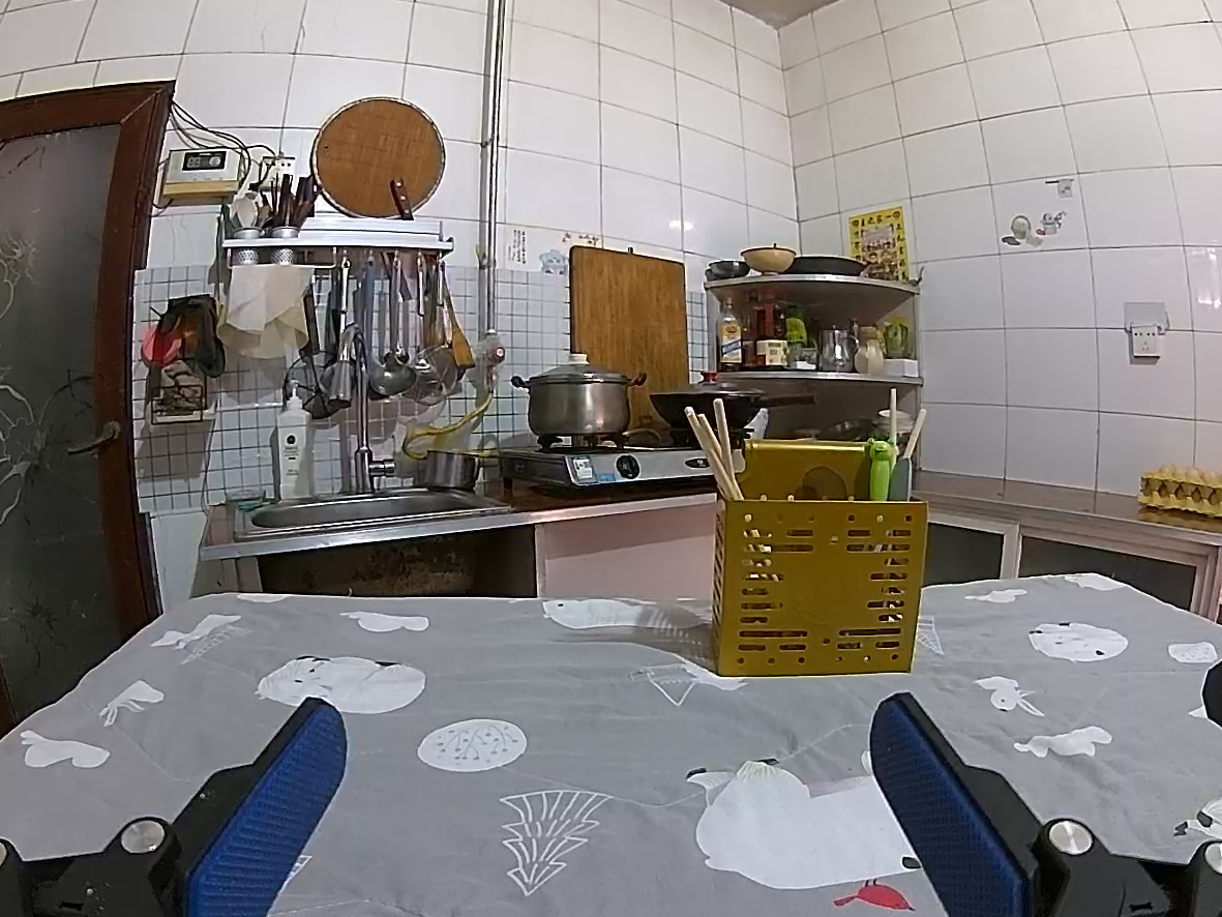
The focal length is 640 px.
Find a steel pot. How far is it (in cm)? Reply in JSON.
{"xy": [579, 400], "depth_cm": 144.2}
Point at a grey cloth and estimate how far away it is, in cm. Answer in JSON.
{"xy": [564, 912], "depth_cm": 21.4}
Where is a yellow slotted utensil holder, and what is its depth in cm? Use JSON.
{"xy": [817, 588], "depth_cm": 43.4}
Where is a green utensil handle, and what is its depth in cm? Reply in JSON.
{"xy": [885, 472], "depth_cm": 47.1}
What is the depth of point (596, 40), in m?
1.721
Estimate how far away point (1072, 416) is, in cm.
153.3
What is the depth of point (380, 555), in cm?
111.8
